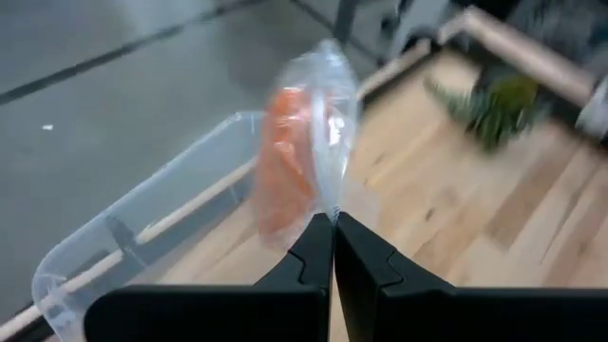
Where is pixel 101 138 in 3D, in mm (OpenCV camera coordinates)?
(-961, -166, 1430)

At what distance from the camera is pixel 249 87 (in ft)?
5.530

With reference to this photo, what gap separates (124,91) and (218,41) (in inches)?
24.41

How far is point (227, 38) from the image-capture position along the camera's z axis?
6.193 feet

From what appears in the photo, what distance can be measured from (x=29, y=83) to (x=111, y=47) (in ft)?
1.433

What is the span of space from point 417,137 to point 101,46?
1935 millimetres

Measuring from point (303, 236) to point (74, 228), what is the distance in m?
1.452

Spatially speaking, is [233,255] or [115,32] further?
[115,32]

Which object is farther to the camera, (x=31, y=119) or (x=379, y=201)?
(x=31, y=119)

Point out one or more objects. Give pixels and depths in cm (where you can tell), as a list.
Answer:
- orange roll (285, 166): 13.2 cm
- clear plastic bag (328, 113)

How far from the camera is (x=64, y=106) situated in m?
1.503

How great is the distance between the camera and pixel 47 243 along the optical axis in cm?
115.9

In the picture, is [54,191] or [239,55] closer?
[54,191]

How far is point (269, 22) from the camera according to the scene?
2003 mm

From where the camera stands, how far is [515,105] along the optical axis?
51.9 cm

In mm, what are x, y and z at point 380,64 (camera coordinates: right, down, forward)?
(445, -656, 1836)

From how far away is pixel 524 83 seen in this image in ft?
1.637

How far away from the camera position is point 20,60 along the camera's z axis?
5.340ft
